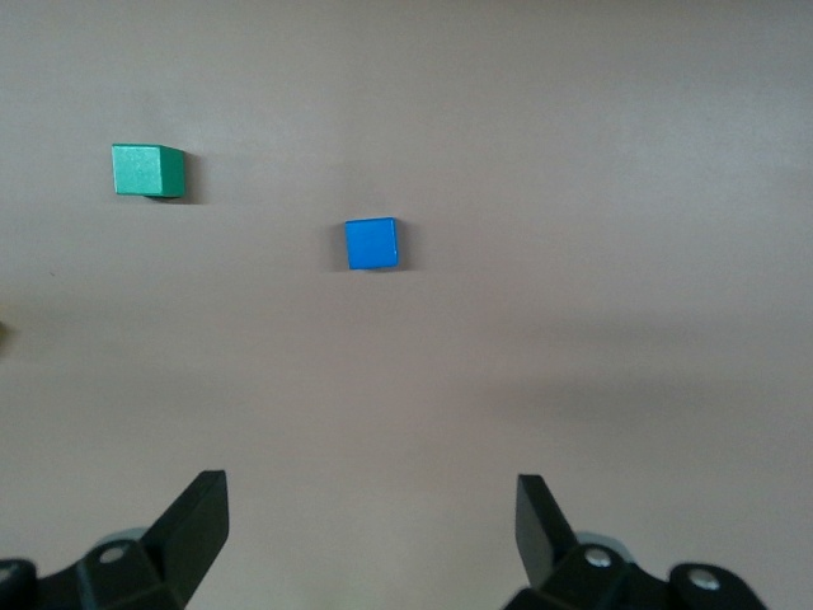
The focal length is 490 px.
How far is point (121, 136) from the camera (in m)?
0.531
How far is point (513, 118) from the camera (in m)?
0.525
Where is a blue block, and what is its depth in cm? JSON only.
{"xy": [371, 235], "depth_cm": 50.3}
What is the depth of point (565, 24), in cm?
50.6
